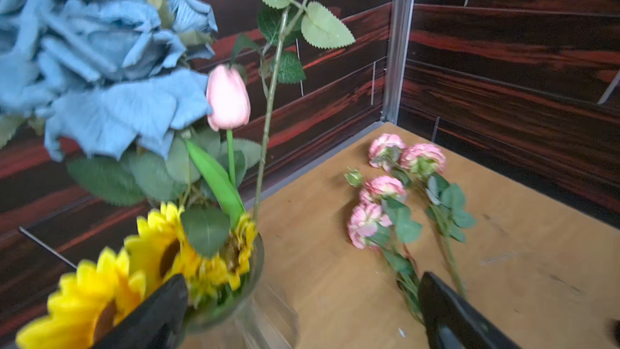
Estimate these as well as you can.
> With the picture turned half a revolution, where would the gripper lie relative to the tulip stem near (228, 133), right or left?
left
> Where would the long green leaf near (212, 170) land, top or bottom, once the image is given a quarter-turn counterclockwise?
bottom
> Suppose the tulip stem near (228, 133) were carried across to the other side of the gripper. Would the gripper then be to the left of it, as the camera sees it?
yes
> Because of the long green leaf near (212, 170), which side of the frame is the risky lane, right or left?
left
